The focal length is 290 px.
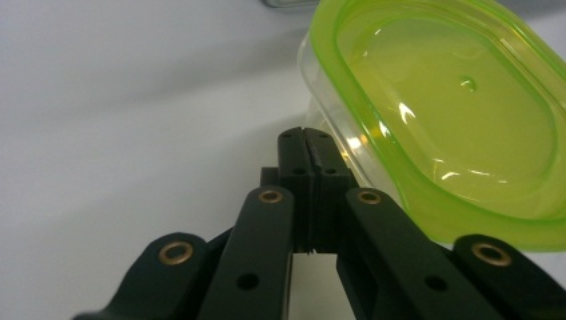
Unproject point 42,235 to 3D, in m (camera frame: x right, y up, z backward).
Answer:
(-0.076, -0.024, -0.091)

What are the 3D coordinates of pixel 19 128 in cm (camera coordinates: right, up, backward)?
(-9.5, 1.1, -10.4)

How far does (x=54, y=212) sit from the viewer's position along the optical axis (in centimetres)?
9.5

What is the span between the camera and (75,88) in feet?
0.382

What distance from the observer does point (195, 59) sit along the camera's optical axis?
5.50 inches

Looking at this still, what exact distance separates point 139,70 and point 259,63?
0.057 metres

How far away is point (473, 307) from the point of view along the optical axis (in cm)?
4.6

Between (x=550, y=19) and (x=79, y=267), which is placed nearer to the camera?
(x=79, y=267)

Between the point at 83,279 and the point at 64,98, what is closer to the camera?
the point at 83,279

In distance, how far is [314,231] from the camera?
82 millimetres

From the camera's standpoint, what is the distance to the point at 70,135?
0.353 ft

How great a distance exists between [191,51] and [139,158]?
6.2 centimetres

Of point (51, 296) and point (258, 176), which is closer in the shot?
point (51, 296)

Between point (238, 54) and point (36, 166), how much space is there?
98 mm

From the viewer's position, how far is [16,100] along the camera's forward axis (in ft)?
0.355

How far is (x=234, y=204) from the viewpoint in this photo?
11.3 centimetres

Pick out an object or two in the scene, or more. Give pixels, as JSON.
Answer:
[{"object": "lime-green lid", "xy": [453, 114]}]

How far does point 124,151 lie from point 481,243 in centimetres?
11.6
